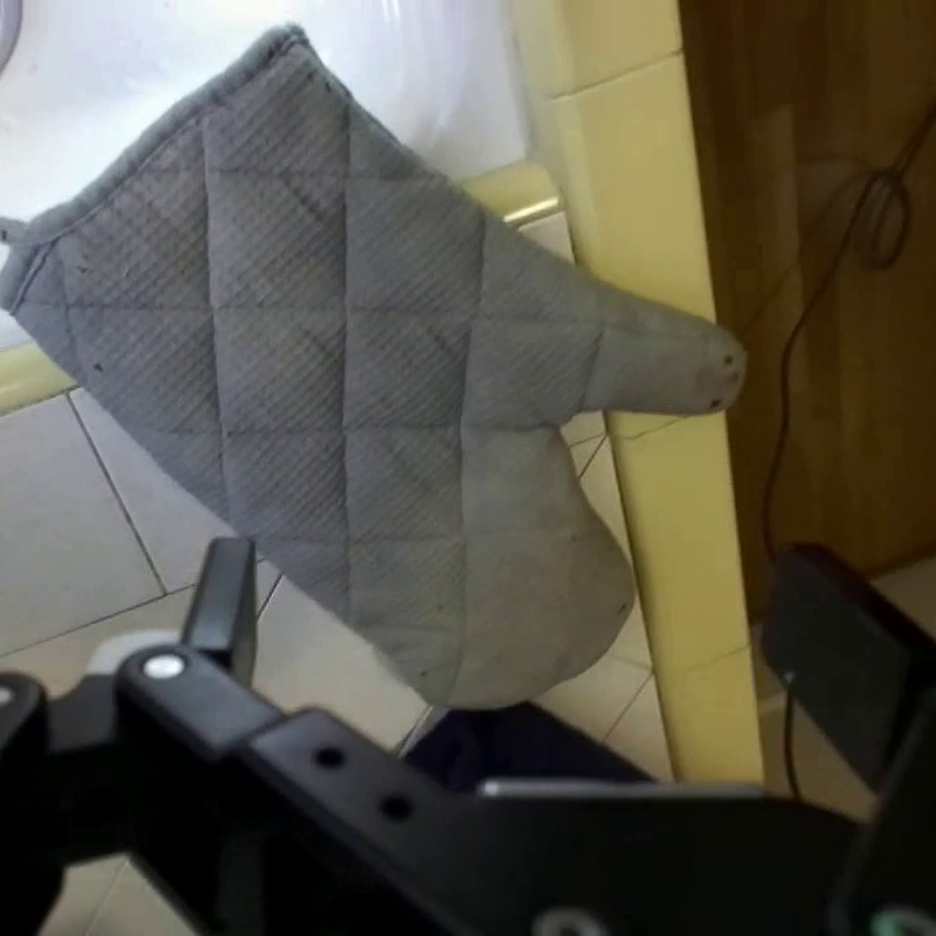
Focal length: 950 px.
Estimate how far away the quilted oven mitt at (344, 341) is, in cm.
36.1
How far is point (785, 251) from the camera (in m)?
1.36
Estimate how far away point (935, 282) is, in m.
1.42
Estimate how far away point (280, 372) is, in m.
0.35
